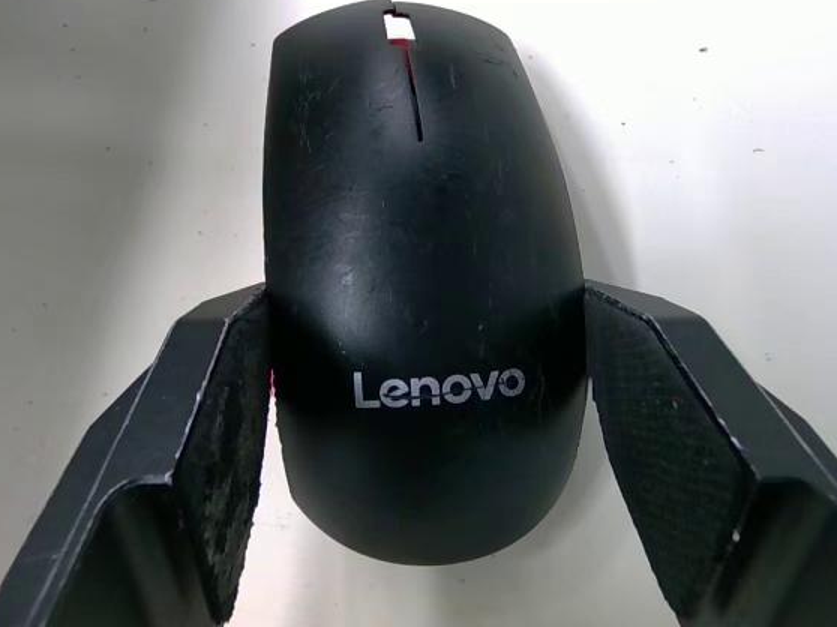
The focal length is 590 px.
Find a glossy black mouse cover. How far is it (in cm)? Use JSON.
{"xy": [423, 267], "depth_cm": 8.9}
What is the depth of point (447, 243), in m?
0.090
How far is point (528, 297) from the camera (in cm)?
9.0
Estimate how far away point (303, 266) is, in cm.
9.4
